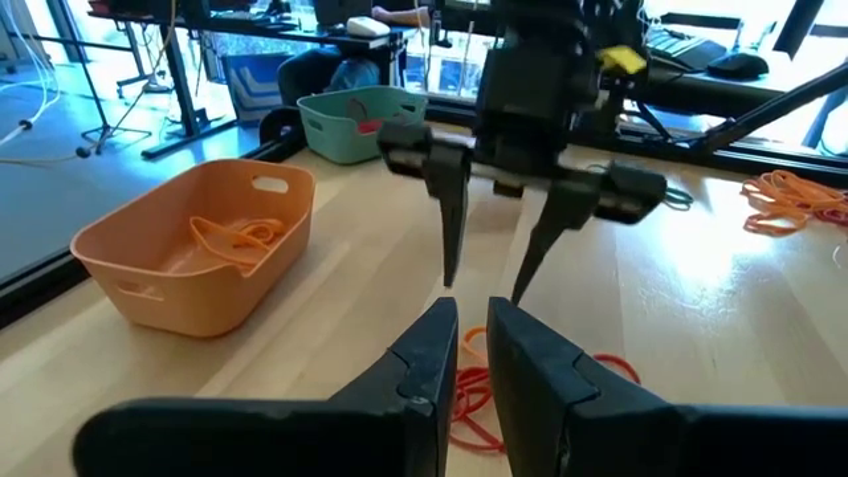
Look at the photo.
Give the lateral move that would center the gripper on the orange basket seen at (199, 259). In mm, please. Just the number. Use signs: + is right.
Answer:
-190
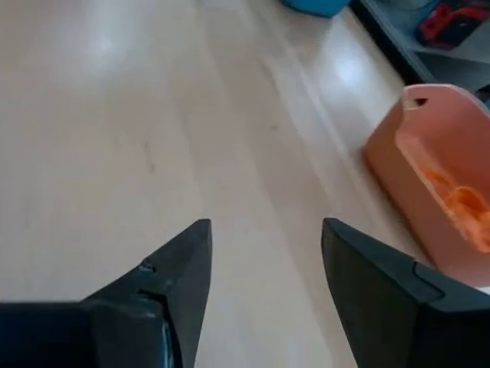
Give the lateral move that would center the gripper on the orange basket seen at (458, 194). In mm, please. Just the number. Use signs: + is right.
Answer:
+168
